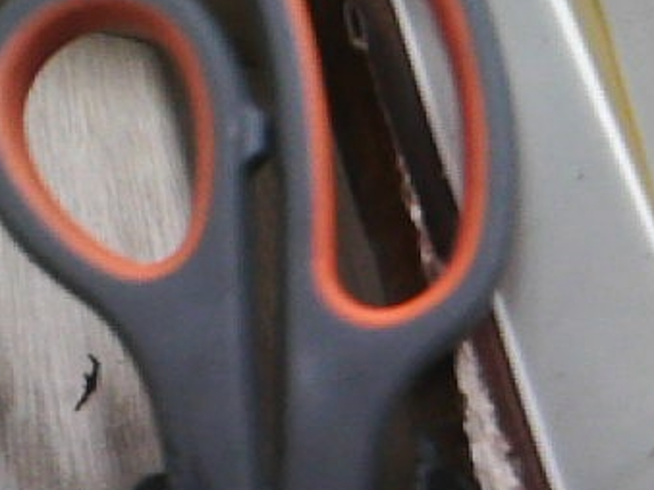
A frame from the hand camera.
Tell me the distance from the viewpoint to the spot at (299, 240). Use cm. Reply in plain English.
The camera sees the spot at (299, 240) at a depth of 11.2 cm.
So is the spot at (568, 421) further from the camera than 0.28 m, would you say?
no
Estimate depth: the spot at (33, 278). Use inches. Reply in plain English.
The spot at (33, 278) lies at roughly 7.6 in from the camera.
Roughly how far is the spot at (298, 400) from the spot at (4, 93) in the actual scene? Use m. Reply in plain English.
The distance separating the spot at (298, 400) and the spot at (4, 93) is roughly 0.059 m.
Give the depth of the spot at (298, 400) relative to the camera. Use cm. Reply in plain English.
The camera sees the spot at (298, 400) at a depth of 10.8 cm.
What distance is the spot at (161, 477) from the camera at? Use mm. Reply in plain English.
The spot at (161, 477) has a depth from the camera of 111 mm.
